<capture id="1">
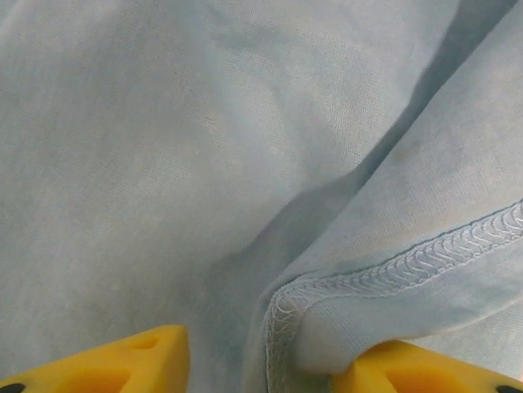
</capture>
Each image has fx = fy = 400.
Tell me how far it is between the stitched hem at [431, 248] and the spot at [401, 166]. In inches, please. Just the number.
0.7

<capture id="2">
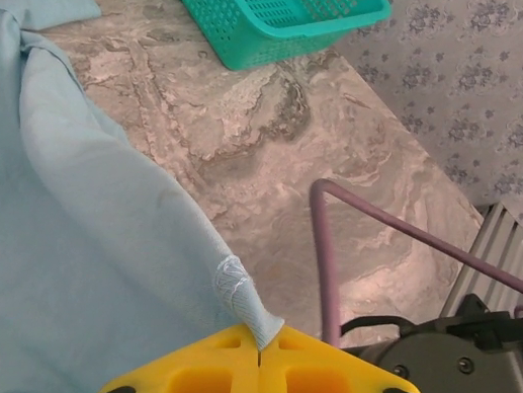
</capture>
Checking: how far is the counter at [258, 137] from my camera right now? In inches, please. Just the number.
18.6

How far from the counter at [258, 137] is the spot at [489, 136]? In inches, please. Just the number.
15.5

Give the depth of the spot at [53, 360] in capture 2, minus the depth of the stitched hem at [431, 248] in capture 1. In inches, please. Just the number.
7.4

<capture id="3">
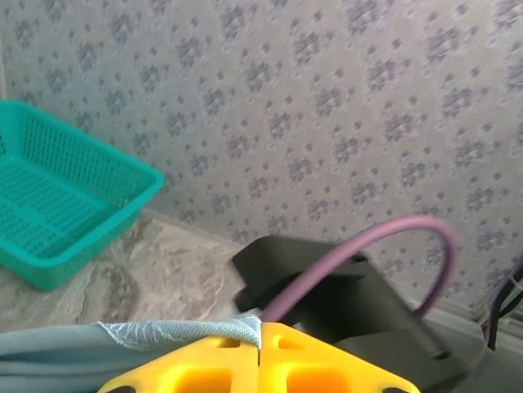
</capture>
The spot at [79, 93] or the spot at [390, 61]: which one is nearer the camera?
spot at [390, 61]

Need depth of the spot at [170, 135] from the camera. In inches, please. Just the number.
27.9

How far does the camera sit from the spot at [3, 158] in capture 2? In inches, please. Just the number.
12.9

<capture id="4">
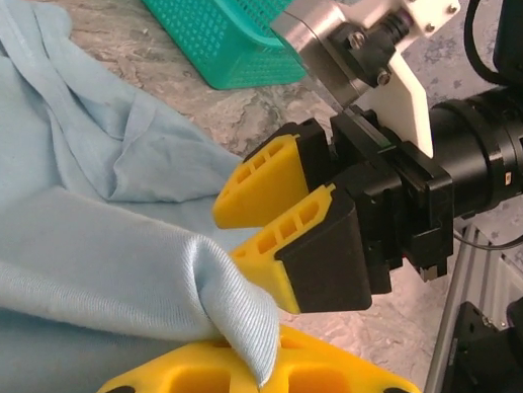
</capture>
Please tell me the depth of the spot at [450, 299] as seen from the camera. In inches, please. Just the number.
20.3

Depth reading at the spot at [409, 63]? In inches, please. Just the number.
25.5

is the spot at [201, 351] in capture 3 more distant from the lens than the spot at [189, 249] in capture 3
No

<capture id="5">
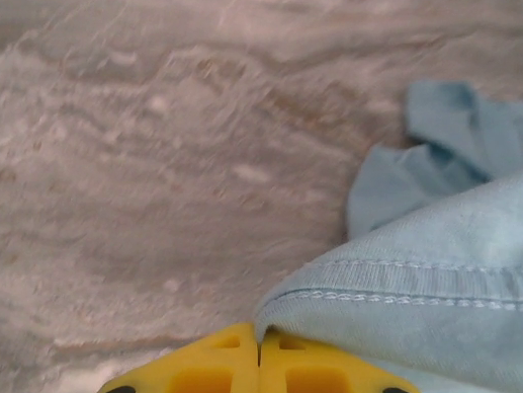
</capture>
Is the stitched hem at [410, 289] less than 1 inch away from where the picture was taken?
No

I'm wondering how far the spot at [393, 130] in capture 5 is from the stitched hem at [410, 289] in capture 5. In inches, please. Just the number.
12.8

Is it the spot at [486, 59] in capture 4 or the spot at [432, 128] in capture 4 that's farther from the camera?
spot at [486, 59] in capture 4

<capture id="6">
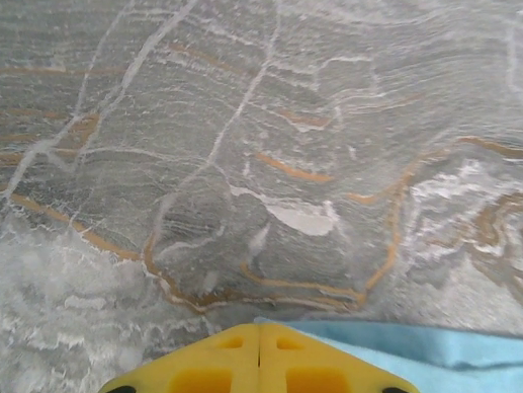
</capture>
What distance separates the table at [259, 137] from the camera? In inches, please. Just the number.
6.0

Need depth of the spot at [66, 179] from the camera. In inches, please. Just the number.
5.5

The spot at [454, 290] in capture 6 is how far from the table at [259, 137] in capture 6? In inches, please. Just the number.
3.9

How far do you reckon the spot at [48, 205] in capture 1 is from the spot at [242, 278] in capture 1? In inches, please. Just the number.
2.0

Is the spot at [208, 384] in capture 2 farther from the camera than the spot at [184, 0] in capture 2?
No

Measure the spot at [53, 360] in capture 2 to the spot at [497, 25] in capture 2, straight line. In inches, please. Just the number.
25.4

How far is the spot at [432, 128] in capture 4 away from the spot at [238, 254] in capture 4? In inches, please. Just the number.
4.3

